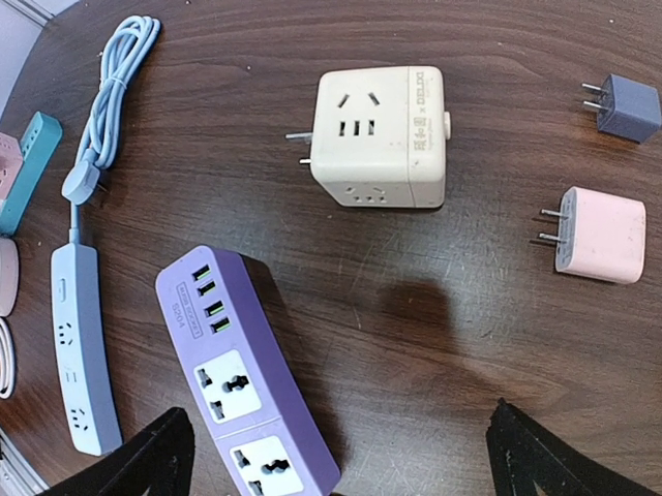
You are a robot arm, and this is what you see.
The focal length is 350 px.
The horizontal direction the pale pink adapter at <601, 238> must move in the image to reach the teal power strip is left.
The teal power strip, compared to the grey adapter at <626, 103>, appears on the left side in the image.
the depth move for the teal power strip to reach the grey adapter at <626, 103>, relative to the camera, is closer
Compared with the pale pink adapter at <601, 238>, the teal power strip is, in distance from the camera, farther.
